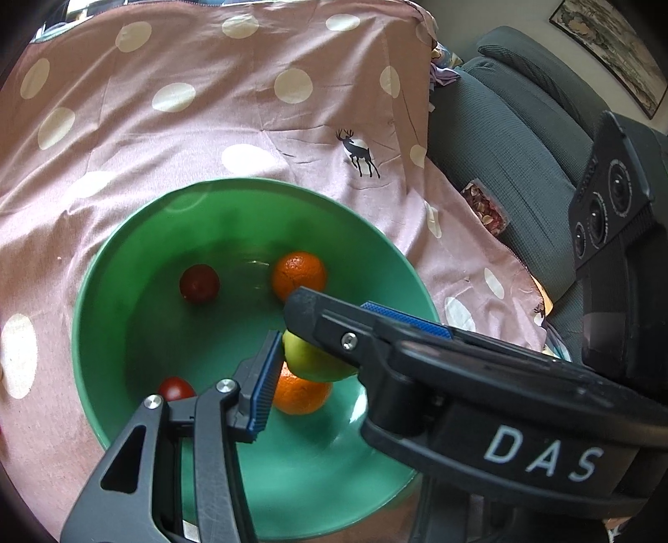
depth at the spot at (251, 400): 2.8 in
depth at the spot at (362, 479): 4.1 in
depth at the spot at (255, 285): 7.8 in
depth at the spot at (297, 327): 3.8 in
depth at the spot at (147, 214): 4.4 in
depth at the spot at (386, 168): 16.7 in
